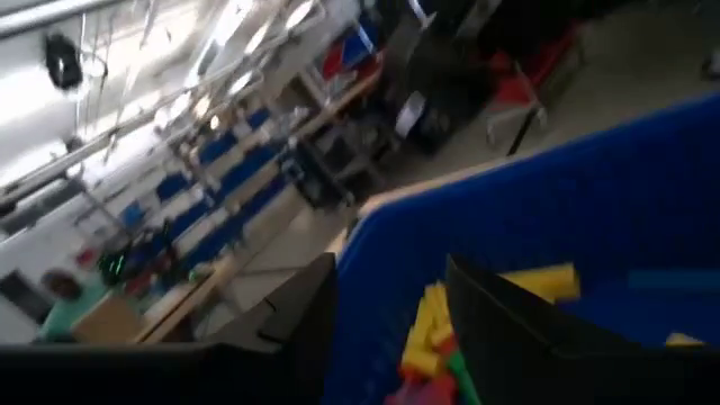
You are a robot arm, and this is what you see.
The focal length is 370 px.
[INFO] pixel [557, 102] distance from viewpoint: 269.6 centimetres
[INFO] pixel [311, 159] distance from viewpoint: 385.2 centimetres
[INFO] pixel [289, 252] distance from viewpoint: 392.8 centimetres
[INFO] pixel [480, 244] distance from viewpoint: 52.8 centimetres
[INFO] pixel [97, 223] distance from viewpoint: 422.0 centimetres
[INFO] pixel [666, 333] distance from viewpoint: 39.0 centimetres
